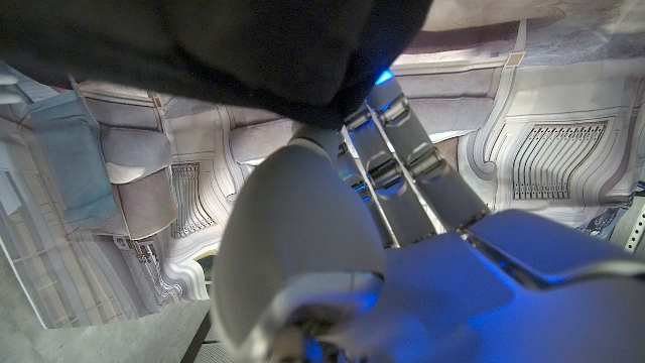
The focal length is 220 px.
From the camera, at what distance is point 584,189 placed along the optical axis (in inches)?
21.63

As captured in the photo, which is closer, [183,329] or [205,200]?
[205,200]

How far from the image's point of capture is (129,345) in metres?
1.04

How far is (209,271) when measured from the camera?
77.0 cm

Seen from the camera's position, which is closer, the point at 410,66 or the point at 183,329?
the point at 410,66

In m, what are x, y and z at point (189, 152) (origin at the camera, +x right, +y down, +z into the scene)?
(-0.341, -0.093, 0.570)

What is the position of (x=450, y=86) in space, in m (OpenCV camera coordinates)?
(0.266, -0.204, 0.467)

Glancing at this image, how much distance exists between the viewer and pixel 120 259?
0.73 meters

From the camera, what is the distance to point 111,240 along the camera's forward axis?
2.324 feet

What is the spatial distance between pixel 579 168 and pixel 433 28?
483 mm

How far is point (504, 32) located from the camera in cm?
40.8

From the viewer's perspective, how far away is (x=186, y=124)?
558 mm

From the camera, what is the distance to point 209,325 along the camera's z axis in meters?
1.52

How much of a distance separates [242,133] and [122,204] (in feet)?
1.41

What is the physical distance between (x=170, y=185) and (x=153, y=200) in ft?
0.23

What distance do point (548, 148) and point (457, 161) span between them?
0.628 ft

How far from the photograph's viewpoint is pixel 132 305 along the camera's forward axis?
822mm

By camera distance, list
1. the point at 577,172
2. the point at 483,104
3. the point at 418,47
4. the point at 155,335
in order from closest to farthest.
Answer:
1. the point at 418,47
2. the point at 483,104
3. the point at 577,172
4. the point at 155,335

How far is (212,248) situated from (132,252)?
0.792ft

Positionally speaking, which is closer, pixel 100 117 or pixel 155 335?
pixel 100 117

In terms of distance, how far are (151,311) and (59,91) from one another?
0.68 meters

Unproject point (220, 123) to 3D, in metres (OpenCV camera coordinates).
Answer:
(-0.240, -0.147, 0.518)

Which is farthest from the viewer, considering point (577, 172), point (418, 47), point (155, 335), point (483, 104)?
point (155, 335)
